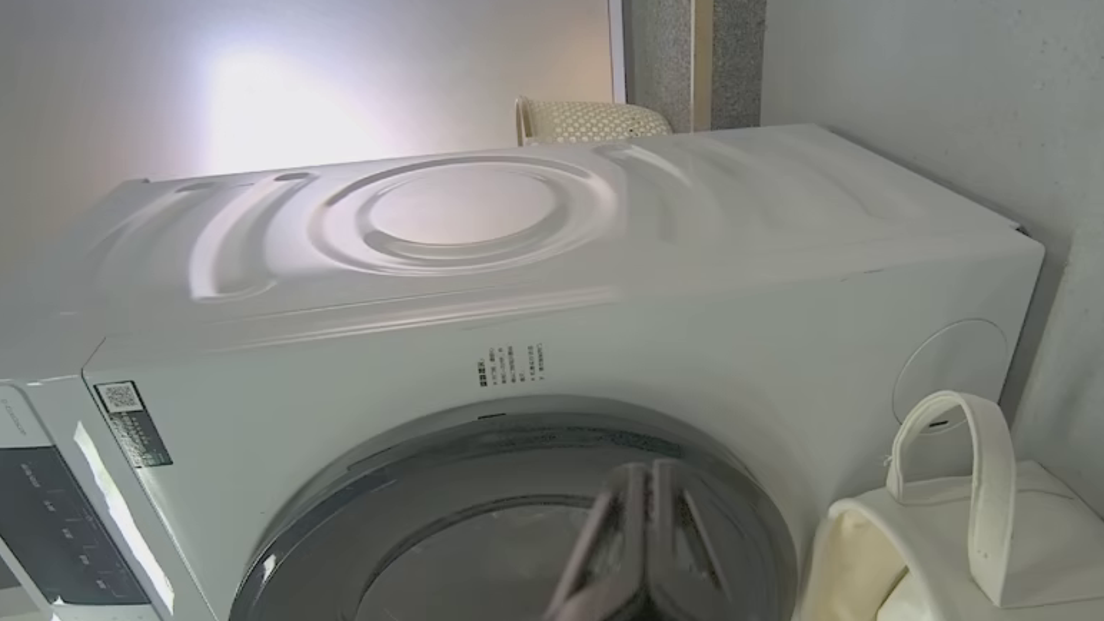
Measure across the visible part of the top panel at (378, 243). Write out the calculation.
Actual size ~ 80.1 cm
Edge pixels: (1, 290), (918, 176)
Apparent size = sqrt((918 - 1)**2 + (290 - 176)**2) = 924 px
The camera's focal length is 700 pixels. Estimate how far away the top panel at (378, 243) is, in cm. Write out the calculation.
Distance from the camera = focal length * actual size / apparent size = 700 * 80.1 / 924 = 60.7 cm
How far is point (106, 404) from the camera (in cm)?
42.8
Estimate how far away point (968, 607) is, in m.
0.451
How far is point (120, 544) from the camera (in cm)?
48.9
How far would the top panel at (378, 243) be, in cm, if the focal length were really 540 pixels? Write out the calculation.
Distance from the camera = focal length * actual size / apparent size = 540 * 80.1 / 924 = 46.8 cm
